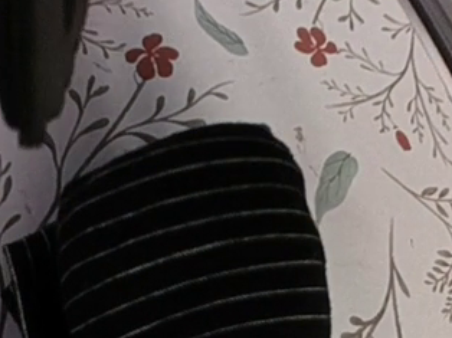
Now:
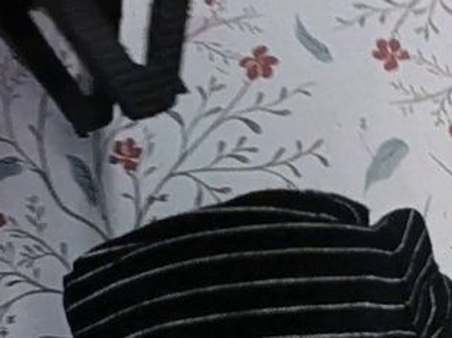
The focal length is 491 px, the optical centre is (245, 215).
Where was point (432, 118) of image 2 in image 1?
[376, 124]
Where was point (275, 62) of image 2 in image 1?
[174, 55]
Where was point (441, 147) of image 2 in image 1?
[392, 159]
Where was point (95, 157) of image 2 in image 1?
out of view
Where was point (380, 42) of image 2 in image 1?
[302, 32]
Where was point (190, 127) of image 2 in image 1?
[65, 151]
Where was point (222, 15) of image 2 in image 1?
out of view
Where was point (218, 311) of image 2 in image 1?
moved
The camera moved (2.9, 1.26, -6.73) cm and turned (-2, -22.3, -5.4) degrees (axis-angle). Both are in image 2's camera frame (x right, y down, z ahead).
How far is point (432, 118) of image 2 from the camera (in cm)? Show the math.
Same point in image 1: (376, 124)
Lens distortion: too large to triangulate
Depth ≈ 20.8 cm
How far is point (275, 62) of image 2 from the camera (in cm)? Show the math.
Same point in image 1: (174, 55)
Lens distortion: too large to triangulate
Depth ≈ 21.9 cm
